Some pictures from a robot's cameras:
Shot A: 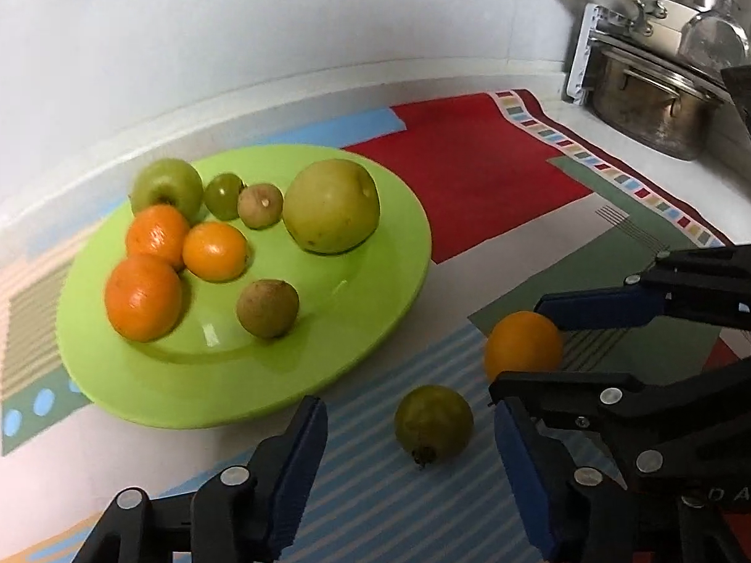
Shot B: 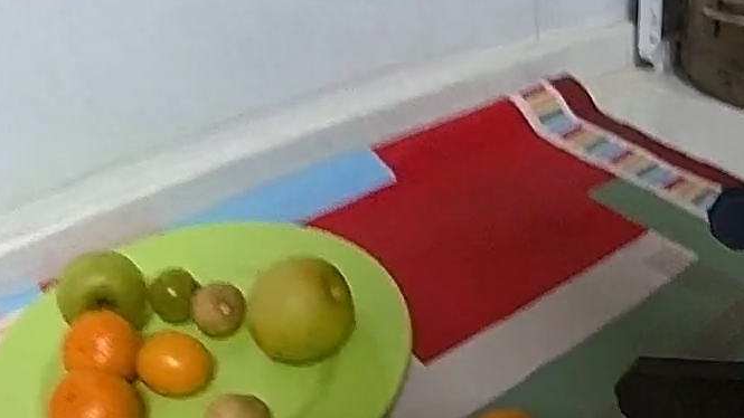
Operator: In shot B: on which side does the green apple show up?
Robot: left
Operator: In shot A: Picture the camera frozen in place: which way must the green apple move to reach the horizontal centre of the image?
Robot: right
